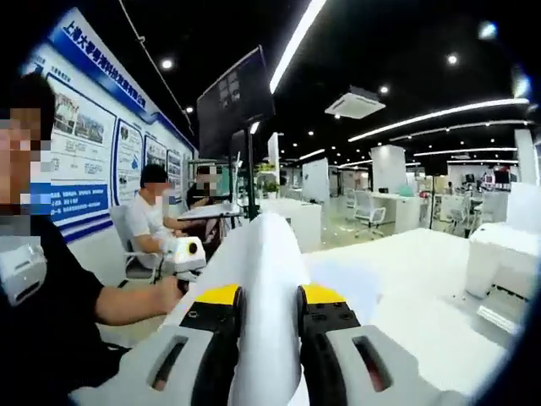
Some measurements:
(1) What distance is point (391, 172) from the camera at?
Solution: about 4.95 meters
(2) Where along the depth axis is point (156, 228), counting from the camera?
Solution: about 1.14 meters
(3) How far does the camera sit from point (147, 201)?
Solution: about 1.09 meters
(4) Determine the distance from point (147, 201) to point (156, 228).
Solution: about 0.22 meters
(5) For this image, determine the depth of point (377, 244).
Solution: about 0.63 meters
